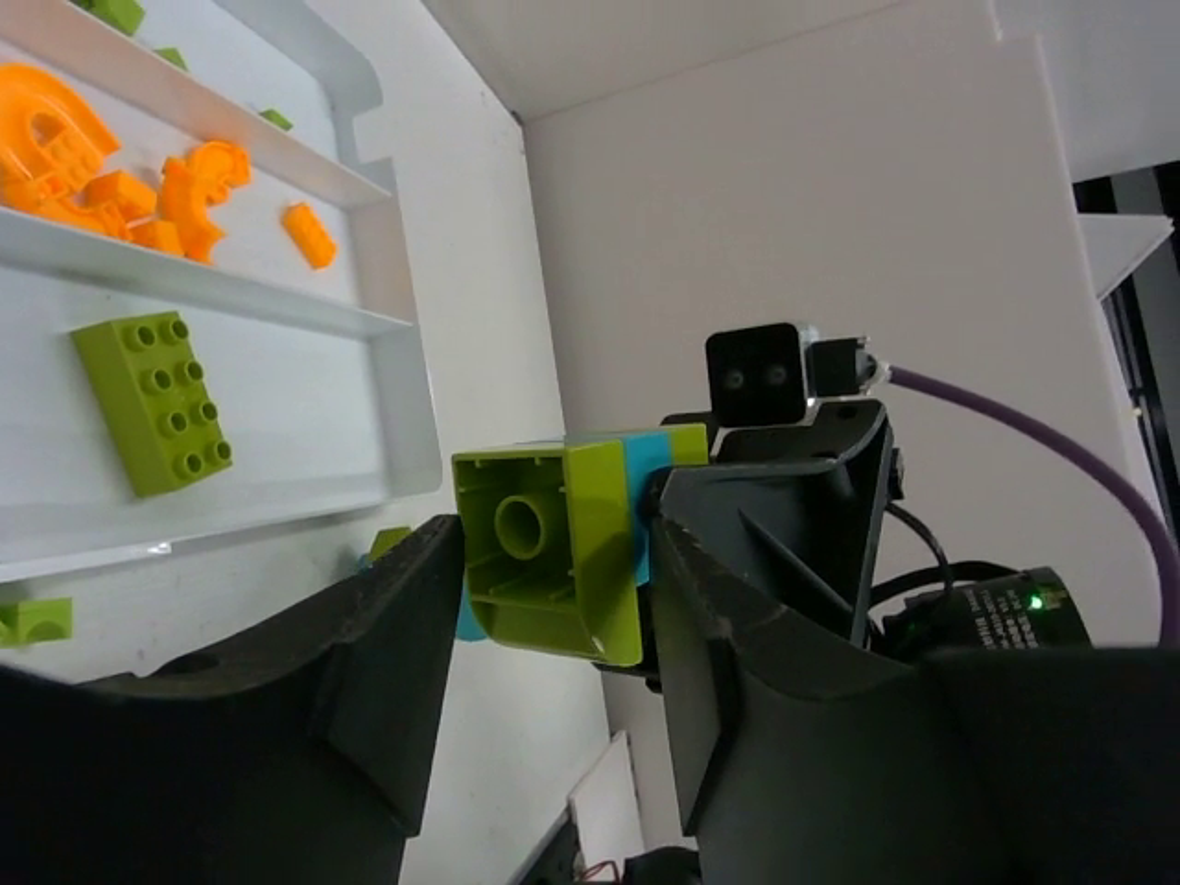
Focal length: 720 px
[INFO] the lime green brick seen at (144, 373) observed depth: 25.3 cm
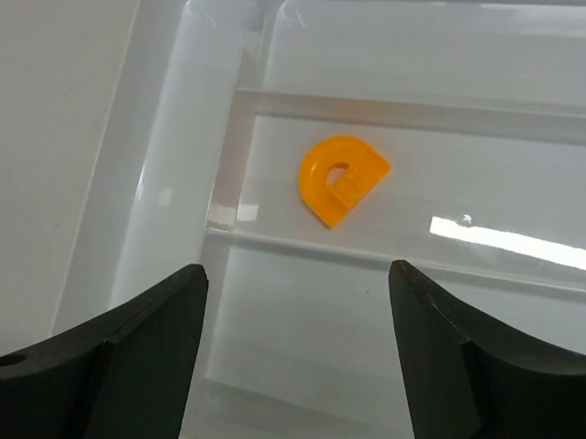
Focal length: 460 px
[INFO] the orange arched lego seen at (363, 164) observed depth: 25.0 cm
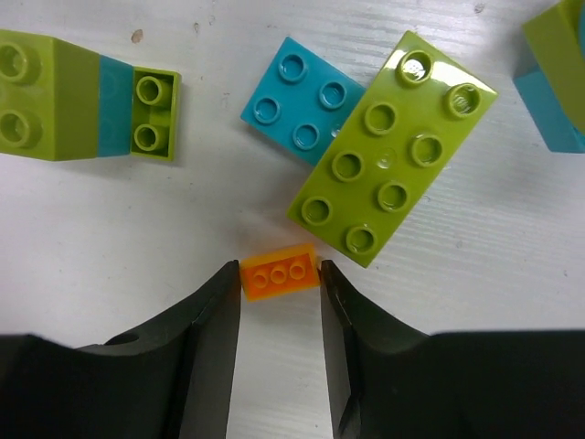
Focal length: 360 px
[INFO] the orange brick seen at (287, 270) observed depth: 14.3 cm
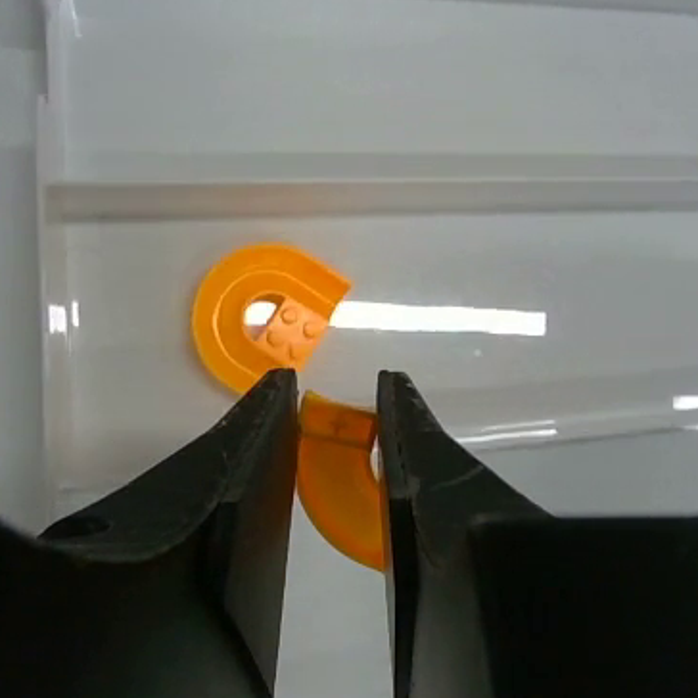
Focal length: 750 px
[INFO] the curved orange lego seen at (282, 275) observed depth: 23.1 cm
